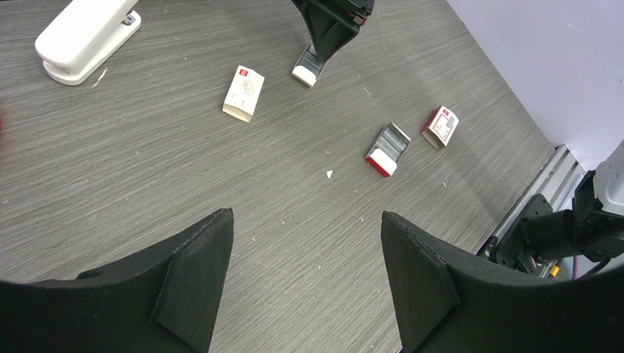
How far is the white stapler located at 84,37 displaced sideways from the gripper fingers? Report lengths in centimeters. 18.2 cm to the left or so.
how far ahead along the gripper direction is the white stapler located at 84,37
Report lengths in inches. Roughly 6.7 in ahead of the tips.
